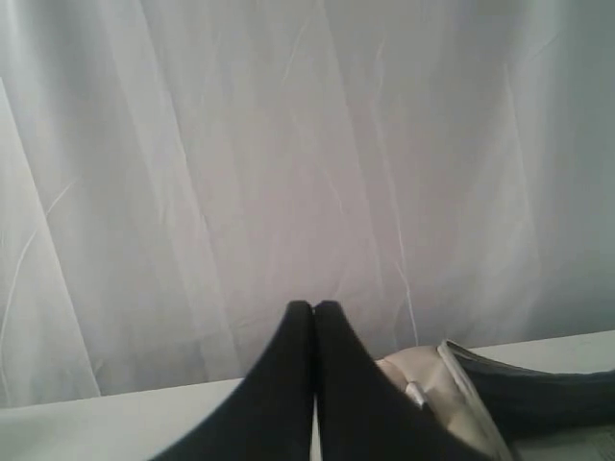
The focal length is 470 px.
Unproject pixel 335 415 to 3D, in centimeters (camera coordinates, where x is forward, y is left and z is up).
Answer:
(7.2, -0.4, -3.1)

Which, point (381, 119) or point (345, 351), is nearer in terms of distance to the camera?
point (345, 351)

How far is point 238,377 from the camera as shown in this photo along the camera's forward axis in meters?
0.83

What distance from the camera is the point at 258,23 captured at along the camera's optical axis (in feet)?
2.28

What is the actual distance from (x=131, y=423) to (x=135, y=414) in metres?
0.02

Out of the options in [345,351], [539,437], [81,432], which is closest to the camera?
[345,351]

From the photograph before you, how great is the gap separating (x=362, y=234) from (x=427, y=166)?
147mm

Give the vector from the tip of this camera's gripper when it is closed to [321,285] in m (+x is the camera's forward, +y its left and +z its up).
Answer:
(0.666, -0.023, -0.095)

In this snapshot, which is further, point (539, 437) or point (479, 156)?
point (479, 156)

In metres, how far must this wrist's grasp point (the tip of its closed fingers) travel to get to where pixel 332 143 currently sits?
0.63

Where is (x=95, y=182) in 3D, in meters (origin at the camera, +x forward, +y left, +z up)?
(0.761, 0.337, 0.042)

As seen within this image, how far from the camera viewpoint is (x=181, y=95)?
2.374ft

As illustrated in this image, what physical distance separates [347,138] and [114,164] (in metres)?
0.37

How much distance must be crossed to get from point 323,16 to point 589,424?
0.58 meters

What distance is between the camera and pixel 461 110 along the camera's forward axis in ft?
2.35

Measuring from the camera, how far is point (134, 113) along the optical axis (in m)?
0.73

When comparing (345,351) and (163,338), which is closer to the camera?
(345,351)

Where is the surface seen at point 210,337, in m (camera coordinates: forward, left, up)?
(0.814, 0.164, -0.220)

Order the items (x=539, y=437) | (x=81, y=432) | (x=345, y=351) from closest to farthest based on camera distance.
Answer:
(x=345, y=351), (x=539, y=437), (x=81, y=432)

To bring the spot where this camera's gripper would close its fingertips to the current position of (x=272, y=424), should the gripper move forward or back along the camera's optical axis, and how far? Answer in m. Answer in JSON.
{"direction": "back", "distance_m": 0.052}

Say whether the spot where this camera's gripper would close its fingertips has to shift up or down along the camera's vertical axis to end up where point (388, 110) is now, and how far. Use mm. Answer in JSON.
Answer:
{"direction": "up", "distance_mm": 182}

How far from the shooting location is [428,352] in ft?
1.31

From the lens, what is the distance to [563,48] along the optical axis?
0.69m

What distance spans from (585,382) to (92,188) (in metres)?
0.70

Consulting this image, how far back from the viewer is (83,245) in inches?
30.96

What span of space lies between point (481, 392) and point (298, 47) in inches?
20.56

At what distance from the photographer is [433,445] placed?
6.2 centimetres
